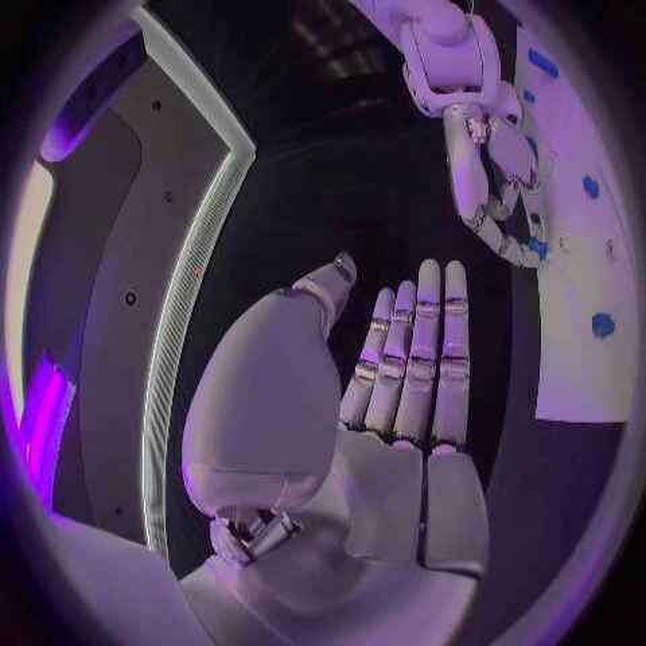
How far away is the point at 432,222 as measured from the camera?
2.053ft

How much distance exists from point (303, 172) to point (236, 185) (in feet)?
2.487

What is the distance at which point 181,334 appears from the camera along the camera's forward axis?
1132 millimetres

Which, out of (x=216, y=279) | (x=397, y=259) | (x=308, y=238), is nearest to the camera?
(x=397, y=259)

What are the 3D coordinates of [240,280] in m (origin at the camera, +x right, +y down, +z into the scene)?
(-0.514, -0.207, 1.014)

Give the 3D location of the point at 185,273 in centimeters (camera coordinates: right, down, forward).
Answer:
(-108.1, -30.5, 113.1)

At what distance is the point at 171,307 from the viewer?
107.4 centimetres

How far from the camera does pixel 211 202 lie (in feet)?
3.976

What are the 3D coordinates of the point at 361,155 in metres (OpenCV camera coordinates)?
(0.206, -0.778, 0.872)

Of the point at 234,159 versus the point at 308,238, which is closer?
the point at 308,238

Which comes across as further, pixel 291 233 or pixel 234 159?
pixel 234 159

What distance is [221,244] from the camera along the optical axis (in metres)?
1.229

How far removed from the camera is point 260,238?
102.7cm

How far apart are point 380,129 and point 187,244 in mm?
1512

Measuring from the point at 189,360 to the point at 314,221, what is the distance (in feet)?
3.709

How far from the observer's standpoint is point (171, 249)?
3.414ft

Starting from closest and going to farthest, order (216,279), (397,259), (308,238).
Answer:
(397,259) → (308,238) → (216,279)

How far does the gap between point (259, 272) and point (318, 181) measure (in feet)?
1.810

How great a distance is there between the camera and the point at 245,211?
119.6cm

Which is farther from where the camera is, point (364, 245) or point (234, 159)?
point (234, 159)

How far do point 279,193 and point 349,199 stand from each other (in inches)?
21.02

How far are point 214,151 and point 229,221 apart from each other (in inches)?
23.32

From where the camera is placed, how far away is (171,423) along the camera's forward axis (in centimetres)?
103.0
